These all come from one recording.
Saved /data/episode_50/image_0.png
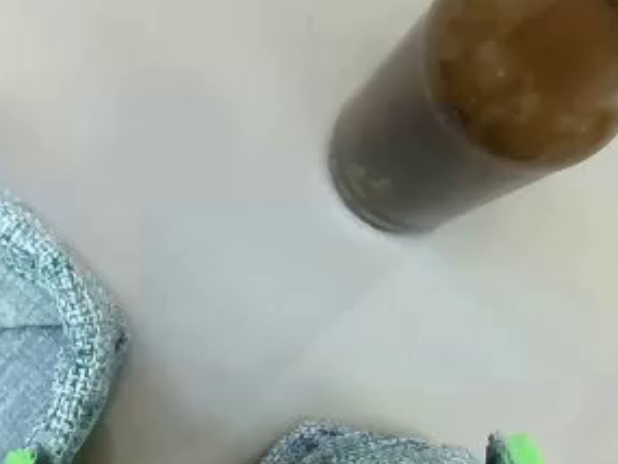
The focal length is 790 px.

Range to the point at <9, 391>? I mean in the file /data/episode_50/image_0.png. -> 22.1 centimetres
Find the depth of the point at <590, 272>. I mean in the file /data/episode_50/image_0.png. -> 28.7 centimetres
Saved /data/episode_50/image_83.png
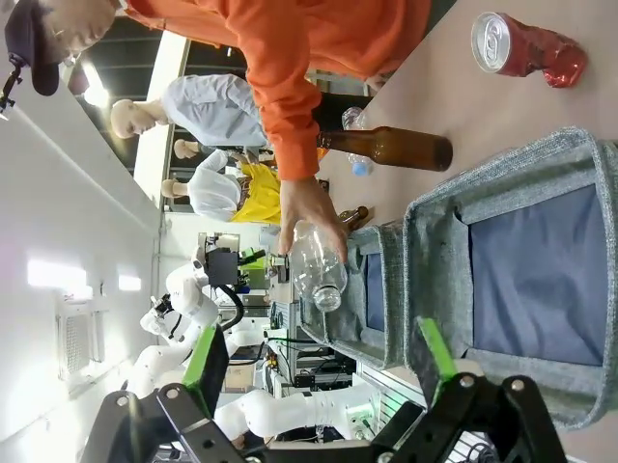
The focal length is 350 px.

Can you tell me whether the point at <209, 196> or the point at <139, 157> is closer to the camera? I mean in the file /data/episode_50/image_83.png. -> the point at <209, 196>
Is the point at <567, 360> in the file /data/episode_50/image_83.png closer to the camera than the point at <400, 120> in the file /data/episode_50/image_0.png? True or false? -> false
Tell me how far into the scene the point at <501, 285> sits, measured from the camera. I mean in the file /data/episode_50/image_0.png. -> 27.9 centimetres
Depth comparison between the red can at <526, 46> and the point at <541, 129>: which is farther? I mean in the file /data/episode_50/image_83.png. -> the point at <541, 129>
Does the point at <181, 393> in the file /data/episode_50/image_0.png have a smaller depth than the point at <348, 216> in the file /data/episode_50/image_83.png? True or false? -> true
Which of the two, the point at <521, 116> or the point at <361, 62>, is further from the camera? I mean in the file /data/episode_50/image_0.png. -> the point at <361, 62>
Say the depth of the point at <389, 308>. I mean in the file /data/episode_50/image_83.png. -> 46.6 centimetres
